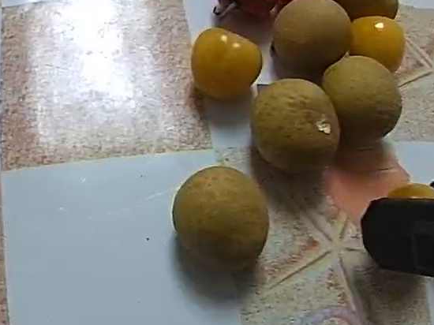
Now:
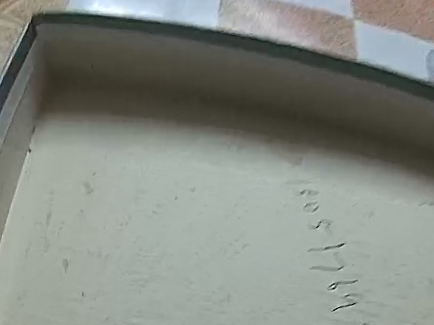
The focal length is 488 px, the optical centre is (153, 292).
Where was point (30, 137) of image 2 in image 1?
out of view
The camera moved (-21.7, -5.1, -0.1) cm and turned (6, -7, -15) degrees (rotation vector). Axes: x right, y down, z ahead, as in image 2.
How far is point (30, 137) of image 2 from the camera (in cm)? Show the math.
Same point in image 1: out of view, so can't triangulate
Depth ≈ 15.9 cm
